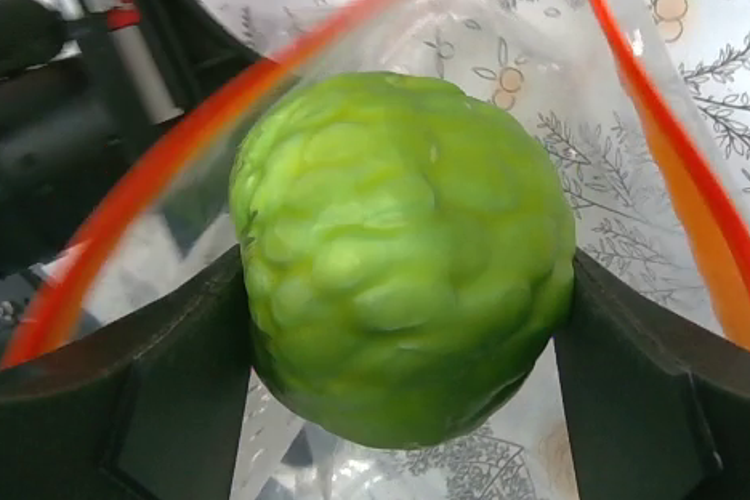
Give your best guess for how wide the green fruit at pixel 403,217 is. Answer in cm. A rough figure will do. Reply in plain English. It measures about 6 cm.
